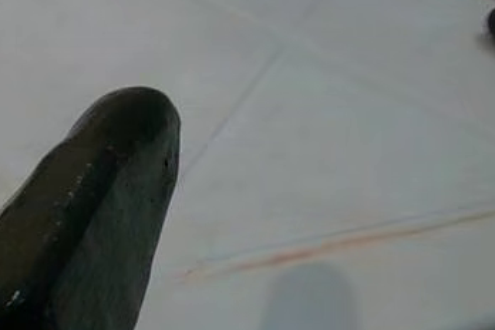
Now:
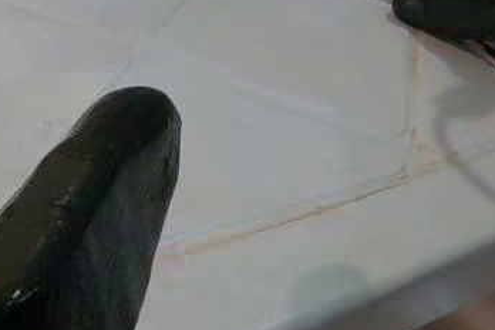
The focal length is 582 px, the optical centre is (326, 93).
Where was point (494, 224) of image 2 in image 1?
out of view
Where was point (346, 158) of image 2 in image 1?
[493, 167]
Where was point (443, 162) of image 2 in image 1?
out of view
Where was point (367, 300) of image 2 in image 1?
out of view
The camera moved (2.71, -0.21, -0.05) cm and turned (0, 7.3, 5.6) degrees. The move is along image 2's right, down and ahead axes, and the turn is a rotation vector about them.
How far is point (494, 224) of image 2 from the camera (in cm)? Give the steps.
Match in image 1: out of view, so can't triangulate
Depth: about 19.5 cm
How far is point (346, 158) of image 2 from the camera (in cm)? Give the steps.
Match in image 1: (493, 167)
Lens distortion: small
With the camera's turn undone = (493, 167) rotated by (0, -7.3, -5.6) degrees = (421, 152)
Parallax in x = 421 - 346 = 75 px
Pixels from centre = 421 - 326 = 95 px
Depth = (focal length * move right - pixels from centre * move ahead) / parallax = (582 * 2.71 - 95 * (-0.05)) / 75 = (1577.22 - (-4.75)) / 75 = 1581.97 / 75 = 21.1 cm
